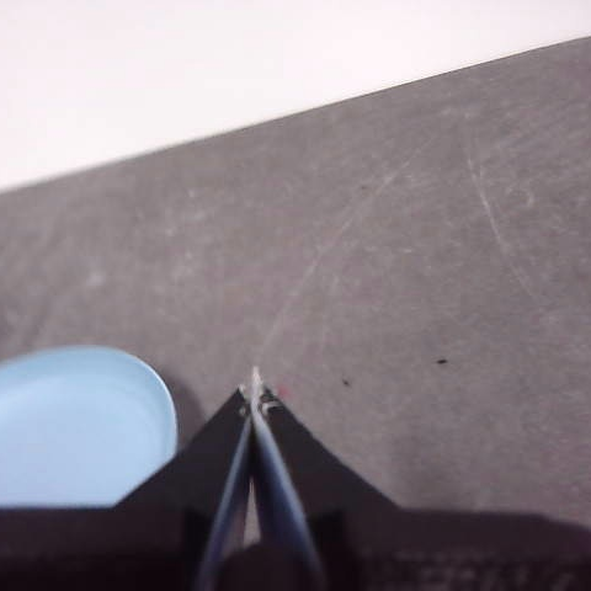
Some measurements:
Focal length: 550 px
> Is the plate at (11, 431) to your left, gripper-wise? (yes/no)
Yes.
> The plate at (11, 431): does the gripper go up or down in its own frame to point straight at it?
Move down.
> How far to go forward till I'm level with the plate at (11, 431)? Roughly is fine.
Looks like 17 centimeters.
